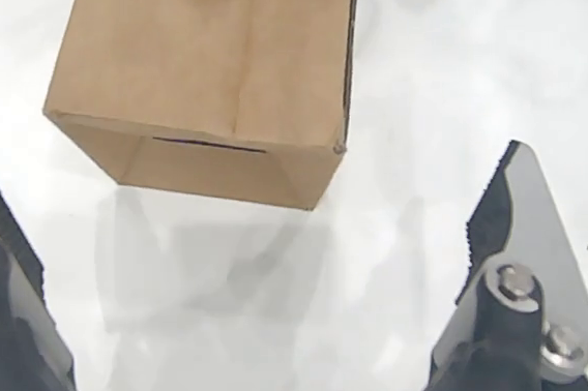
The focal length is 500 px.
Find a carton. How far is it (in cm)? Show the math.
Pixel: (207, 24)
Endpoints: (73, 4), (352, 39)
Size in pixels = √((352 − 73)² + (39 − 4)²) = 281 px
Real size ≈ 7.9 cm
Depth = focal length × real size / size in pixels = 500 × 7.9 / 281 = 14.1 cm
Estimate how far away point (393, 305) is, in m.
0.186
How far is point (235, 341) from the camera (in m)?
0.180
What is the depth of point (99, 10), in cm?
13.8
